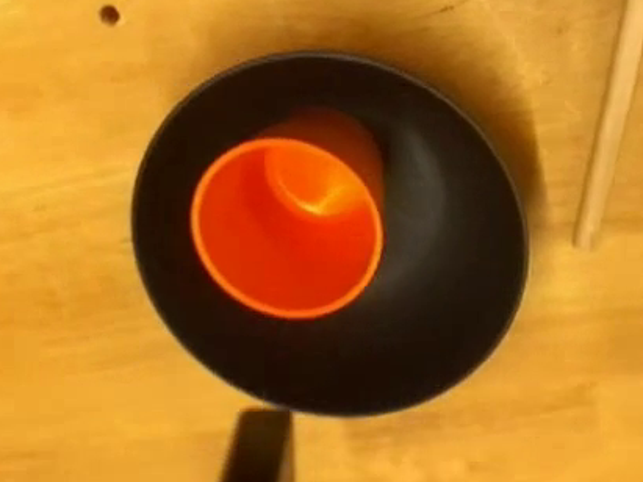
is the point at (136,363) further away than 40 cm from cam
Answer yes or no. Yes.
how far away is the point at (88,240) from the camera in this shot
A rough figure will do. About 59 cm.
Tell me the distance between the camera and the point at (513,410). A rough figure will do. About 58 cm.
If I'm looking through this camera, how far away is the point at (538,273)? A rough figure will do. About 55 cm.
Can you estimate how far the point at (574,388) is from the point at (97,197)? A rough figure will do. About 26 cm.
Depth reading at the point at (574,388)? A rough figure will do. About 57 cm.
